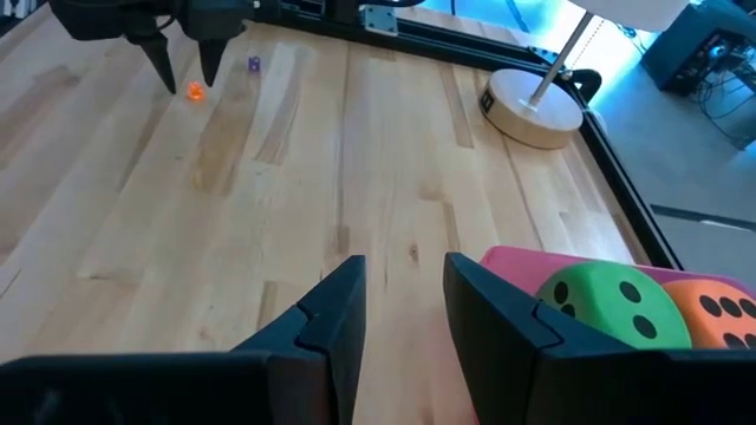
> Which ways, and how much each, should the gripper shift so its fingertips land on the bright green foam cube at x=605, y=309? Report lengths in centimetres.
right: 14.5 cm, down: 9.8 cm and forward: 12.4 cm
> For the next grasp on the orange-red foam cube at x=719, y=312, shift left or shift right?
right
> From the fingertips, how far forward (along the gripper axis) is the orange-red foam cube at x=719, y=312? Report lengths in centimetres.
approximately 14.2 cm
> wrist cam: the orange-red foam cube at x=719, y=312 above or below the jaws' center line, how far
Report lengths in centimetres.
down: 11.3 cm
